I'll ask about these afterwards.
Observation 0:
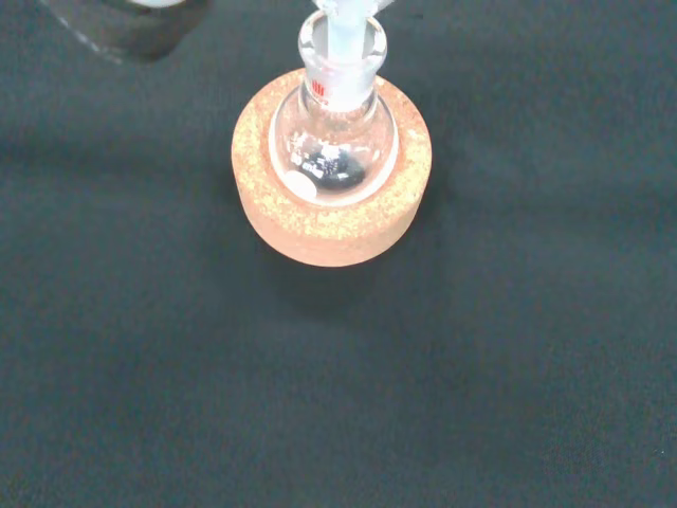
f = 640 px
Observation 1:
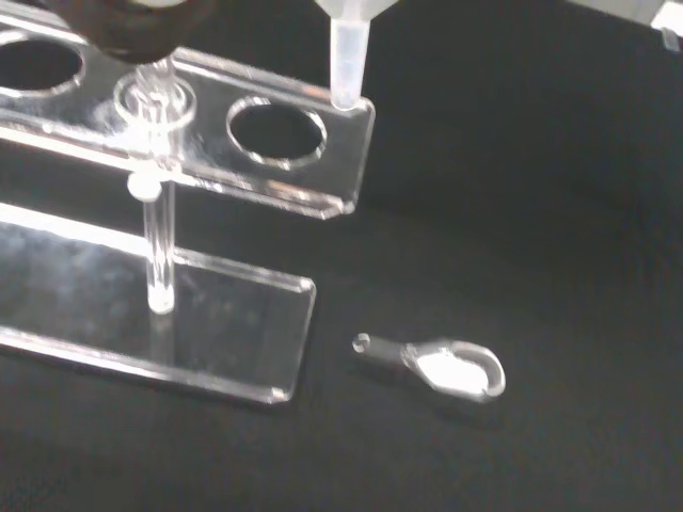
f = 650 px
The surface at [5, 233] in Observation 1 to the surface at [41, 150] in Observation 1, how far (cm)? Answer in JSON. {"estimate_cm": 7.9}
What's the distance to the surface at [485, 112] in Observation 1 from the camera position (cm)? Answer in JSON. {"estimate_cm": 64.2}
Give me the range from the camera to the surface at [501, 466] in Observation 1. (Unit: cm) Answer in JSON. {"estimate_cm": 42.7}
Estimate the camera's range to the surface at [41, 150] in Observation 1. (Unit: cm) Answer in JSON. {"estimate_cm": 49.9}
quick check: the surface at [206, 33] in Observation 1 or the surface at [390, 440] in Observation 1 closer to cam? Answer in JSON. {"estimate": "surface at [390, 440] in Observation 1"}
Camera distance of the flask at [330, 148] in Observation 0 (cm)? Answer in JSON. {"estimate_cm": 23.3}
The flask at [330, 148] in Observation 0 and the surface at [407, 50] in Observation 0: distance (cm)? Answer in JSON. {"estimate_cm": 9.9}
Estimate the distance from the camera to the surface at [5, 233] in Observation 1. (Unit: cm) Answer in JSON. {"estimate_cm": 45.3}
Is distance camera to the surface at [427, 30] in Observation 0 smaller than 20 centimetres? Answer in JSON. {"estimate": false}
